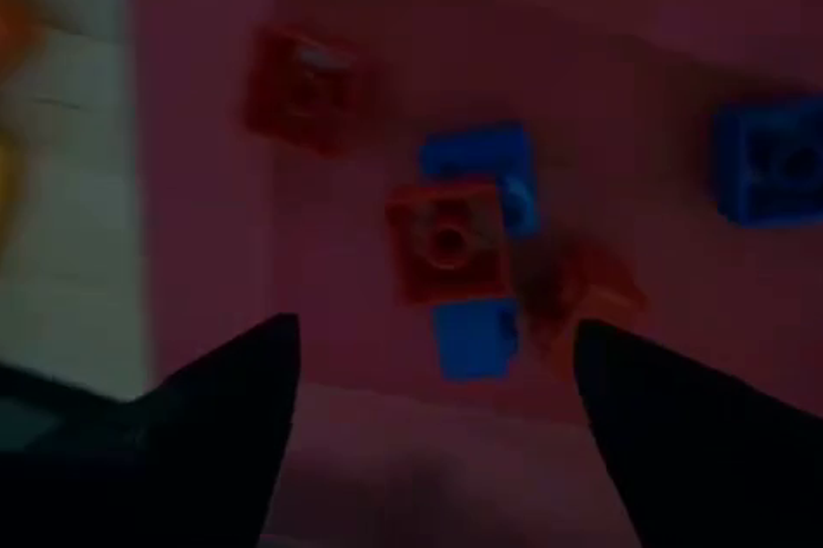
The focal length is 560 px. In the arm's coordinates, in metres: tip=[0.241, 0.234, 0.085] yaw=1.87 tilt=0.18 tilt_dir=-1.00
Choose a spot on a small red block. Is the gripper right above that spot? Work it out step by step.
Small red block: at (444, 215)
Spot straight below the gripper: (459, 232)
Error right in the image: about -0.004 m
Error up in the image: about 0.004 m
Image right, in the arm's axes = (cos(yaw), sin(yaw)) = (cos(1.87), sin(1.87)) = (-0.295, 0.956)
Image up, in the arm's axes = (-sin(yaw), cos(yaw)) = (-0.956, -0.295)
Move = error right * image right + error up * image up = -0.004 * (-0.295, 0.956) + 0.004 * (-0.956, -0.295) = (-0.003, -0.005) m
New position = tip + move = (0.241, 0.234) + (-0.003, -0.005) = (0.238, 0.229) m
Distance to move = sqrt((-0.003)^2 + (-0.005)^2) = 0.006 m
Lined up (within 0.02 m)? 0.006 < 0.02, so yes
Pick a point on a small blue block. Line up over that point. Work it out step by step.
Small blue block: at (790, 146)
Spot straight below the gripper: (459, 232)
Error right in the image: about 0.090 m
Error up in the image: about 0.023 m
Image right, in the arm's axes = (cos(yaw), sin(yaw)) = (cos(1.87), sin(1.87)) = (-0.295, 0.956)
Image up, in the arm's axes = (-sin(yaw), cos(yaw)) = (-0.956, -0.295)
Move = error right * image right + error up * image up = 0.090 * (-0.295, 0.956) + 0.023 * (-0.956, -0.295) = (-0.049, 0.079) m
New position = tip + move = (0.241, 0.234) + (-0.049, 0.079) = (0.192, 0.313) m
Distance to move = sqrt((-0.049)^2 + 0.079^2) = 0.093 m
Lined up already (within 0.02 m)? 0.093 >= 0.02, so no
